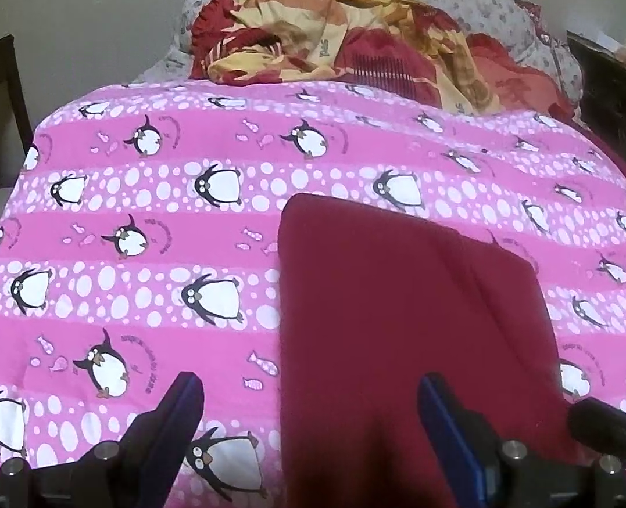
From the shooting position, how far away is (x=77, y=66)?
1.164m

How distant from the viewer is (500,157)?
0.491m

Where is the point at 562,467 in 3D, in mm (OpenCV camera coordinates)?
(64, 52, 61)

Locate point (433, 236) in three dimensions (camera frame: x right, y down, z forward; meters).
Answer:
(0.091, -0.014, 0.259)

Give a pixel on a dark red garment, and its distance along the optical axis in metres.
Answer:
(404, 346), 0.194 metres

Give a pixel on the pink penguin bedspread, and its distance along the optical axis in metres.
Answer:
(113, 253), 0.312 metres

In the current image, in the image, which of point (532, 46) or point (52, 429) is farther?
point (532, 46)

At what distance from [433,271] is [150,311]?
0.225 meters

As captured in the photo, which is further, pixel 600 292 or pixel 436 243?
pixel 600 292

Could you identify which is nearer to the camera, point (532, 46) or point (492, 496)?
point (492, 496)

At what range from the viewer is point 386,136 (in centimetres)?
41.1

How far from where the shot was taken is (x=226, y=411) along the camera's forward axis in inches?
8.77

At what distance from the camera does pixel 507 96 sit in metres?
0.821

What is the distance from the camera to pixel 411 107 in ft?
1.789

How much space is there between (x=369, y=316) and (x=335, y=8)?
2.687 feet

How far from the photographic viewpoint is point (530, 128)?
55.6 cm

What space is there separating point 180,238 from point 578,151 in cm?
66.7

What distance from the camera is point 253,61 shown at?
1.872ft

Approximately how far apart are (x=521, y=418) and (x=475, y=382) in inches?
1.44
